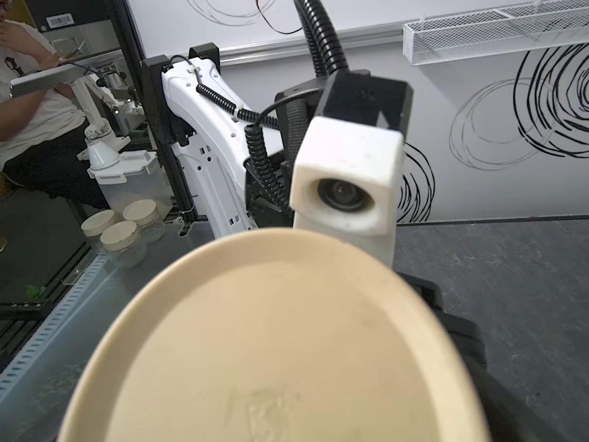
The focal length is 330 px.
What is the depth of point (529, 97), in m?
0.65
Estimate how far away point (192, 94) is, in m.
0.34
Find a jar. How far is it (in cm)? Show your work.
Position in the image: (142, 212)
Opposite edges: (133, 202), (162, 235)
Size in the image = sqrt((162 - 133)^2 + (235 - 202)^2) = 44 px
Physical size ≈ 10.5 cm
Depth = focal length * physical size / size in the image = 330 * 10.5 / 44 = 78.8 cm
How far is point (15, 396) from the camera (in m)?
0.54
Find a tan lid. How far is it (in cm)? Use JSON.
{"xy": [103, 218], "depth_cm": 80.6}
